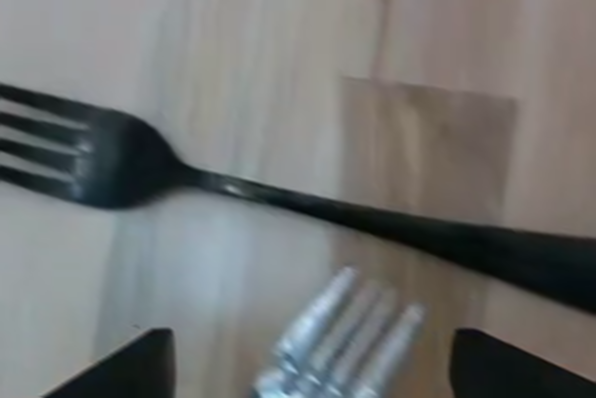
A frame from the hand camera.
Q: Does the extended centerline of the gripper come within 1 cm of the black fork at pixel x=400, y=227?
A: No
